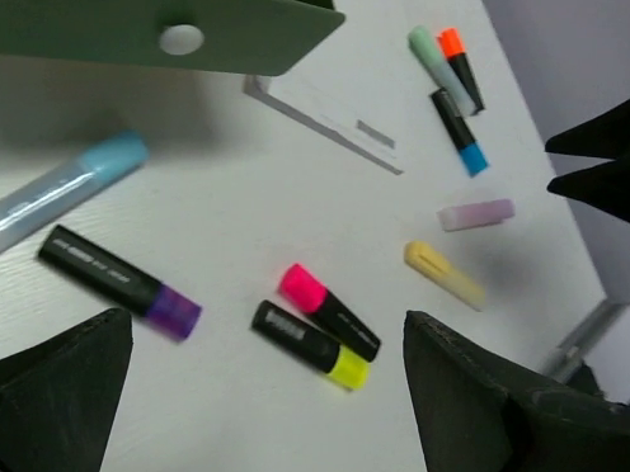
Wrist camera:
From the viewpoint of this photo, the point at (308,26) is 28 cm away.
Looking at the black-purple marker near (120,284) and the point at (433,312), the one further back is the point at (433,312).
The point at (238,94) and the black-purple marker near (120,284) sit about 19 cm from each other.
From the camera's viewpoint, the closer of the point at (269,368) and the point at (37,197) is the point at (37,197).
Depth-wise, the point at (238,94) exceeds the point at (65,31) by 19 cm.
